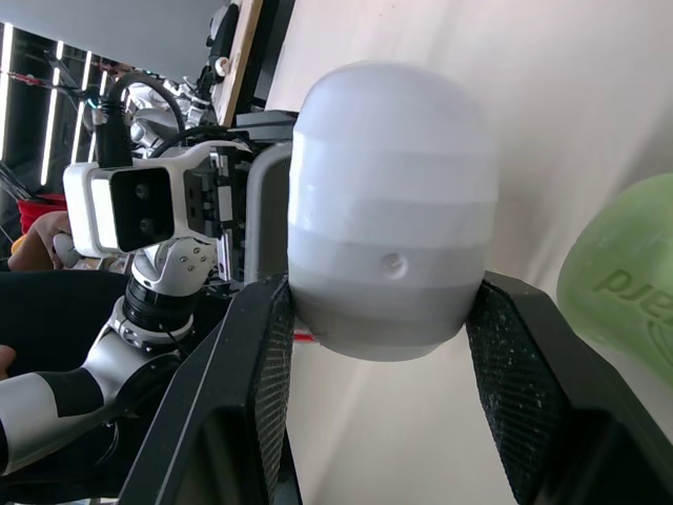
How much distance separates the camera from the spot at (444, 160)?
approximately 7.6 centimetres
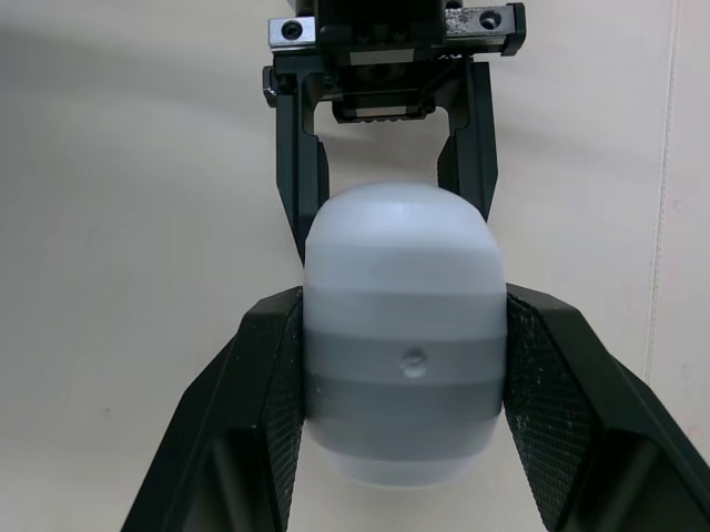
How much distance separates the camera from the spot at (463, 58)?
approximately 14.1 centimetres
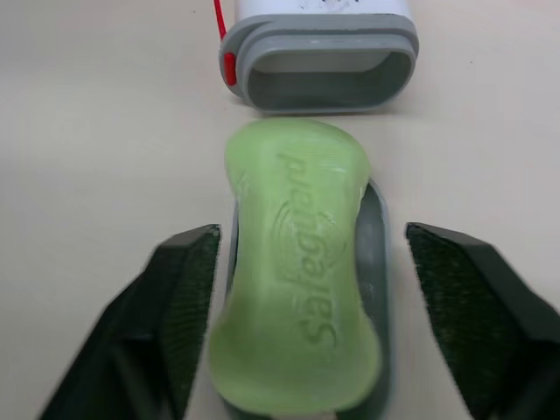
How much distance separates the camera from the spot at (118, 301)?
approximately 6.5 centimetres
